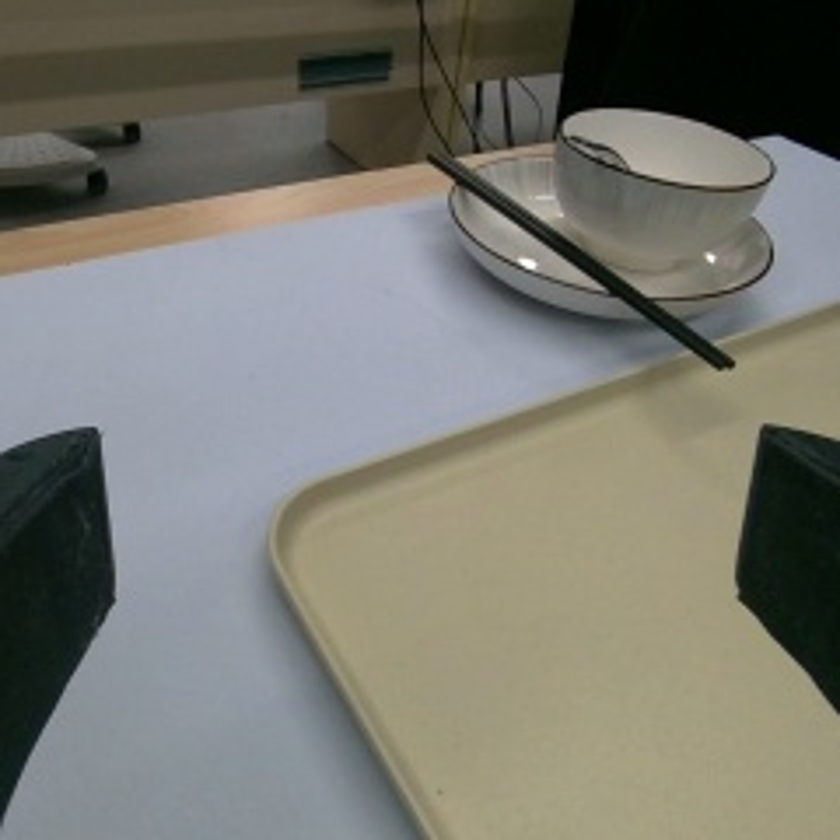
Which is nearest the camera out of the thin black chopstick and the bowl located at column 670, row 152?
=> The thin black chopstick is in front.
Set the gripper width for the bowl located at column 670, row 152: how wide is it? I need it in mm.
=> Around 100 millimetres, I'd say.
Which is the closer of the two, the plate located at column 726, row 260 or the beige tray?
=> That's the beige tray.
